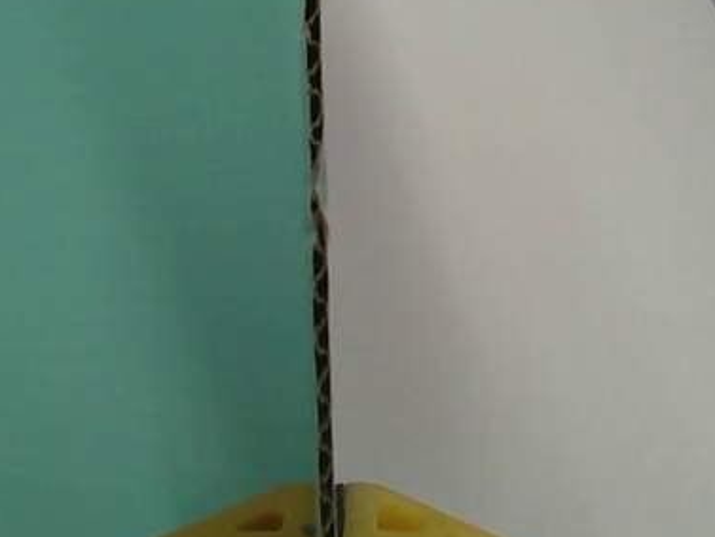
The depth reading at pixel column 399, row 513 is eight centimetres.
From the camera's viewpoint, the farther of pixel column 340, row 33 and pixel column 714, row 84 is pixel column 714, row 84.
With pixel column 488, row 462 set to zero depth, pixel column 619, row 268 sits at seven centimetres.
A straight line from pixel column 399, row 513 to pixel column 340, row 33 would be twenty-three centimetres long.
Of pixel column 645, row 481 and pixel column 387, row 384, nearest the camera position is pixel column 387, row 384.
